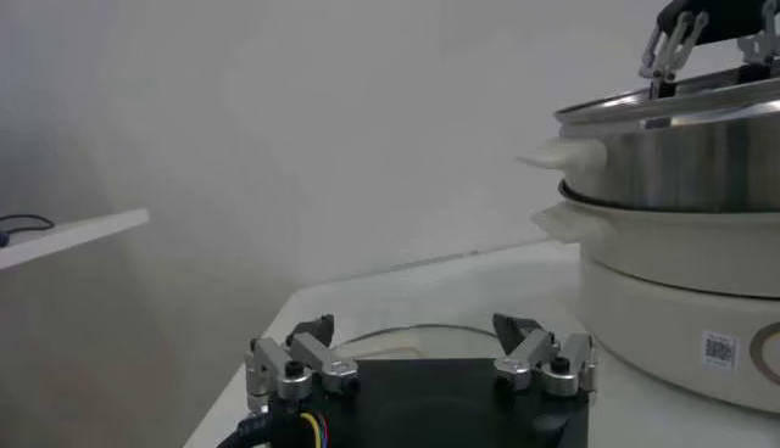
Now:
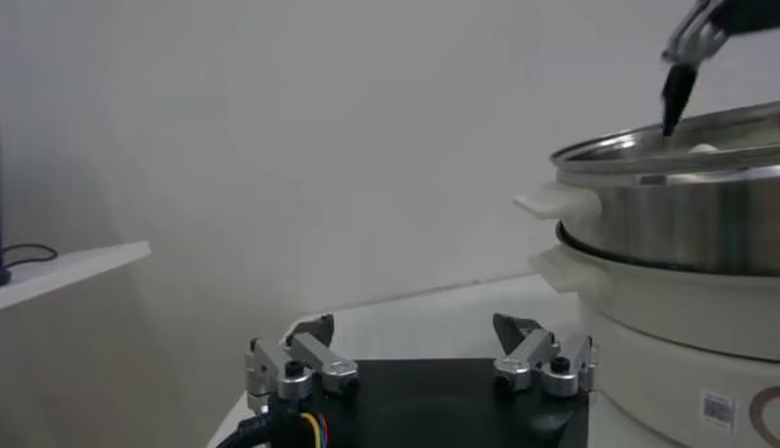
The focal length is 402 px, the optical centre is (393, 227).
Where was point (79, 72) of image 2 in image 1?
[68, 40]
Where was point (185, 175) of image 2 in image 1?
[181, 147]
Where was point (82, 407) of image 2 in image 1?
[81, 382]
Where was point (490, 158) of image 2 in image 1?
[489, 128]
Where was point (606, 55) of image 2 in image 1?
[606, 21]
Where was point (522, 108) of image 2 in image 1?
[521, 76]
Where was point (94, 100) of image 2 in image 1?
[85, 69]
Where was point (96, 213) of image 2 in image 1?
[91, 187]
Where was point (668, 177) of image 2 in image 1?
[673, 118]
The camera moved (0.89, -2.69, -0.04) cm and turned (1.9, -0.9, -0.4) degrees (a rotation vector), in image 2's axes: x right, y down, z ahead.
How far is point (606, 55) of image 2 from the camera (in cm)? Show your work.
In image 1: (606, 21)
Lens distortion: small
Without the rotation = (606, 21) rotated by (-1.9, 0.9, 0.4) degrees = (612, 37)
Disparity in y = 37 - 55 = -18 px
Pixels from centre = 37 - 227 = -190 px
Depth = (focal length * move down - pixels from centre * move ahead) / disparity = (402 * (-2.69) - (-190) * (-0.04)) / (-18) = (-1081.38 - 7.6) / (-18) = -1088.98 / (-18) = 60.5 cm
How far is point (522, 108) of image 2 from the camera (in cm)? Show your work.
In image 1: (521, 76)
Lens distortion: small
Without the rotation = (521, 76) rotated by (-1.9, 0.9, 0.4) degrees = (527, 91)
Disparity in y = 91 - 108 = -17 px
Pixels from centre = 91 - 227 = -136 px
Depth = (focal length * move down - pixels from centre * move ahead) / disparity = (402 * (-2.69) - (-136) * (-0.04)) / (-17) = (-1081.38 - 5.44) / (-17) = -1086.82 / (-17) = 63.9 cm
